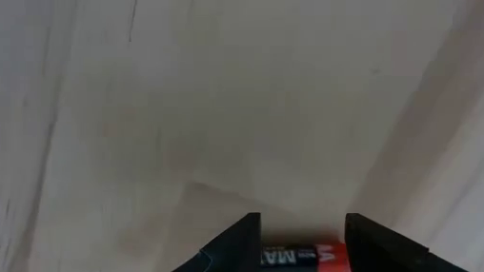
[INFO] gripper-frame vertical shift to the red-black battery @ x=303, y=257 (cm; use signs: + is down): 2
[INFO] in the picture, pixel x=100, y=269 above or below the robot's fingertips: below
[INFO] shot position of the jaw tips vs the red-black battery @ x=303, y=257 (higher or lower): higher
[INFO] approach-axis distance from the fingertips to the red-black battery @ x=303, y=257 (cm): 1
